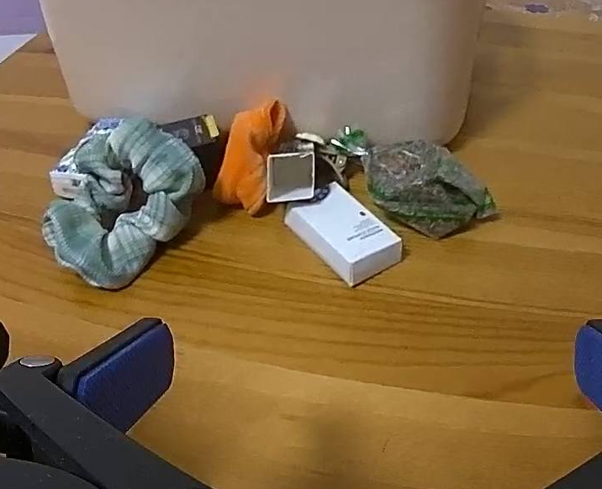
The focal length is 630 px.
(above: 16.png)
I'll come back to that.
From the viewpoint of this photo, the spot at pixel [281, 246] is 33.4 cm away.
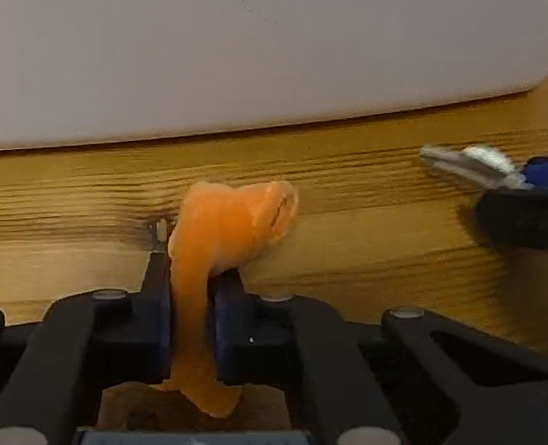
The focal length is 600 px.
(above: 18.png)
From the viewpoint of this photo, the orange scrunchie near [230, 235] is 13.3 cm away.
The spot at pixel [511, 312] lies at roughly 18.8 cm from the camera.
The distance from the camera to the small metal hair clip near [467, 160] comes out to 19.9 cm.
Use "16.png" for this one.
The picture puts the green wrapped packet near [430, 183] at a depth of 31.4 cm.
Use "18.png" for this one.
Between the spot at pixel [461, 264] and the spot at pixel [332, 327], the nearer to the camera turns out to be the spot at pixel [332, 327].
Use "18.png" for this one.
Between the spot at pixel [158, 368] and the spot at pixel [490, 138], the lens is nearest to the spot at pixel [158, 368].
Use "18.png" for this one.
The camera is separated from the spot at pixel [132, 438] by 6.5 cm.
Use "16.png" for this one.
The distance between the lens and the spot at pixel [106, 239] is 32.0 cm.
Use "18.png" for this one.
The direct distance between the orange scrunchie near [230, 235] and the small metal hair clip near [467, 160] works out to 10.3 cm.
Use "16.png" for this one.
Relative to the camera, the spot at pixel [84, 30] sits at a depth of 36.9 cm.
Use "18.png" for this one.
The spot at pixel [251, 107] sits 20.0 cm from the camera.
